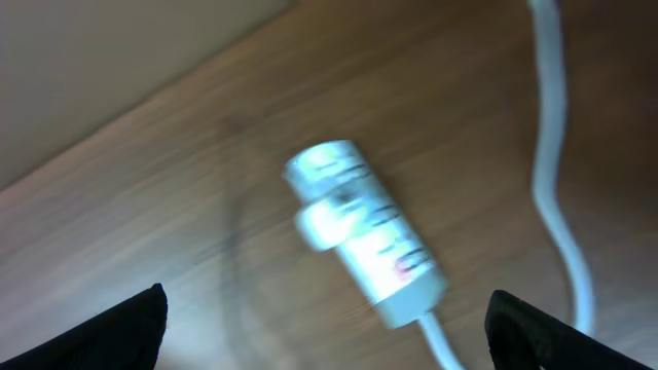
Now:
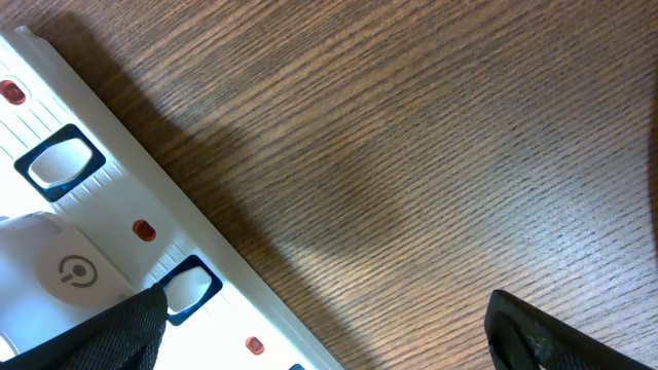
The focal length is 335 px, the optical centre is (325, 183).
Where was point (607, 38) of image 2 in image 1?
[499, 152]
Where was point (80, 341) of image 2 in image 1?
on the gripper
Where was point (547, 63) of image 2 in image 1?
[483, 159]
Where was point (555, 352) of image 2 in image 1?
on the gripper
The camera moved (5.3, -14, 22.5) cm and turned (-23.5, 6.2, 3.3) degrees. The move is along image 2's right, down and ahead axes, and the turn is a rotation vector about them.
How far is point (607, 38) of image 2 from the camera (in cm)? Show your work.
Match in image 1: (499, 152)
Lens distortion: small
With the camera's turn undone = (499, 152) rotated by (23.5, -6.2, -3.3) degrees = (469, -6)
Parallax in x = 469 - 607 = -138 px
Pixels from centre = 469 - 325 = 144 px
Depth = (focal length * move right - pixels from centre * move ahead) / parallax = (335 * 5.3 - 144 * 22.5) / (-138) = (1775.5 - 3240) / (-138) = -1464.5 / (-138) = 10.6 cm
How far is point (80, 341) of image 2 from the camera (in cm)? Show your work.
Match in image 1: it moves with the camera, so can't triangulate
Depth by eye ~ 6.3 cm
